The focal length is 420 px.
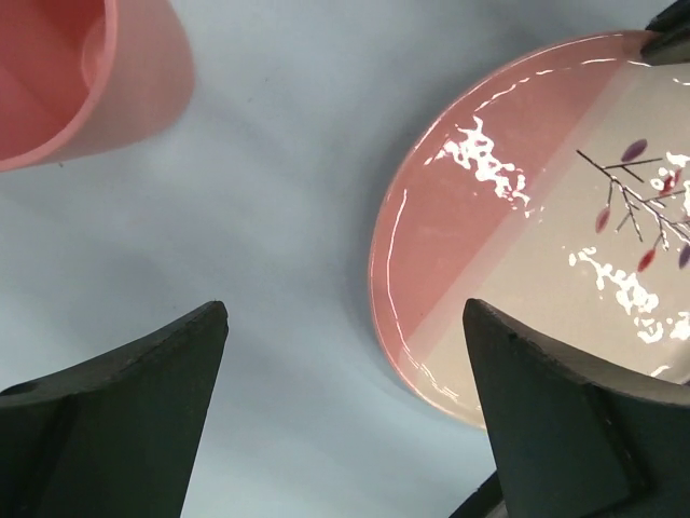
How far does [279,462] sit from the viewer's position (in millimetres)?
253

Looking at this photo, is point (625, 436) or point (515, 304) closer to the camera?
point (625, 436)

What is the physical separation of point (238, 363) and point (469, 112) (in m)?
0.175

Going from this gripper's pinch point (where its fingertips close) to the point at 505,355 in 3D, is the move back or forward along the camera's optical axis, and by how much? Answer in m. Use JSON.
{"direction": "back", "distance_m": 0.039}

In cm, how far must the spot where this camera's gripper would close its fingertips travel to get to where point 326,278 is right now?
7.6

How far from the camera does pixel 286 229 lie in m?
0.216

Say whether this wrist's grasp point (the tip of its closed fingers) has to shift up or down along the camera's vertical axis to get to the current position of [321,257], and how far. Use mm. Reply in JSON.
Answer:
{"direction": "up", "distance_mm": 20}

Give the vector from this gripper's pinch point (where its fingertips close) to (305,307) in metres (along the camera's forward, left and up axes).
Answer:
(0.078, 0.021, -0.006)

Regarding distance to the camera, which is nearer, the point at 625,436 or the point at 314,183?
the point at 625,436

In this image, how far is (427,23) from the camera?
7.63 inches

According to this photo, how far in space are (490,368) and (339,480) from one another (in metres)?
0.178

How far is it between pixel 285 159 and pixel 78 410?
0.157 metres

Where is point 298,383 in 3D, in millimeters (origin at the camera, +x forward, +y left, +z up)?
(239, 29, -69)

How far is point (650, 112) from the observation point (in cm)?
19.3

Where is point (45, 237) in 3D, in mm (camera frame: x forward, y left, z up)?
(210, 153, 12)

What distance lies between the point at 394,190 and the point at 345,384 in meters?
0.115

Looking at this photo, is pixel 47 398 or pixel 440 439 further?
pixel 440 439

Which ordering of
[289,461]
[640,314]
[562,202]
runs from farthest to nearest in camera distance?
1. [289,461]
2. [640,314]
3. [562,202]

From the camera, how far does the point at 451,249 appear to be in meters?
0.210

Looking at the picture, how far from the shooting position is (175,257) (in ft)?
0.709

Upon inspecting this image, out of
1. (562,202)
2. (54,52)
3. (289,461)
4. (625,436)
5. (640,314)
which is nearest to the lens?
(625,436)

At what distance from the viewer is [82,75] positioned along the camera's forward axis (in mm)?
184

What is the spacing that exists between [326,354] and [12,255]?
169 millimetres

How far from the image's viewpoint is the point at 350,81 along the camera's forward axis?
0.652 feet

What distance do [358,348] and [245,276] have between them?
0.073 m

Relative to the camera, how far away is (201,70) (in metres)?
0.193

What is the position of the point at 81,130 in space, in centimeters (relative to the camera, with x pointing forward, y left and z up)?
(10.0, 6.4, 3.2)
